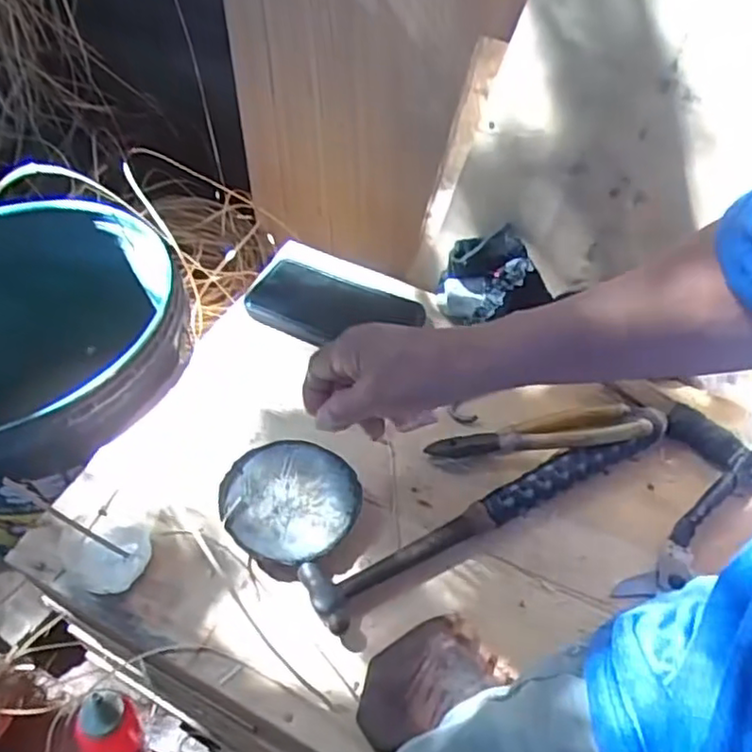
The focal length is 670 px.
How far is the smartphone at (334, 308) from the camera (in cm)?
62.2
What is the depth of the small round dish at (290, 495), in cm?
49.4
